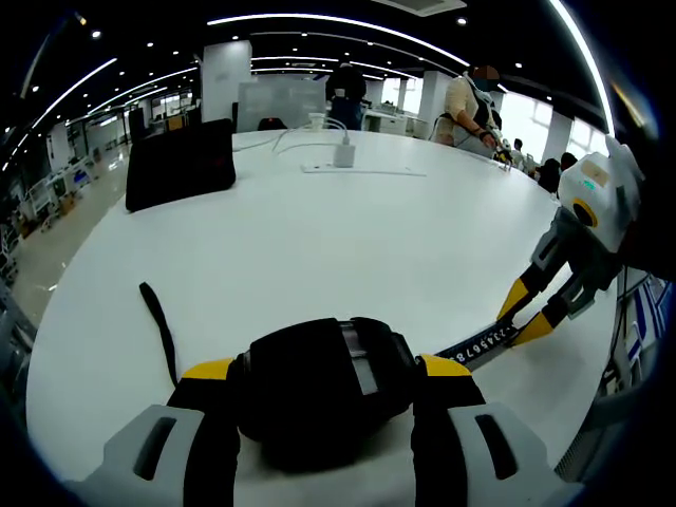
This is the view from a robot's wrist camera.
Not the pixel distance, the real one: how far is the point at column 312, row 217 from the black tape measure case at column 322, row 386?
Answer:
Around 26.1 centimetres, point to point.
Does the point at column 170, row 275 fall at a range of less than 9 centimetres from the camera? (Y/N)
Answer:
N.
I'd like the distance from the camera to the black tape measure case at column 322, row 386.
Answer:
6.2 centimetres from the camera.
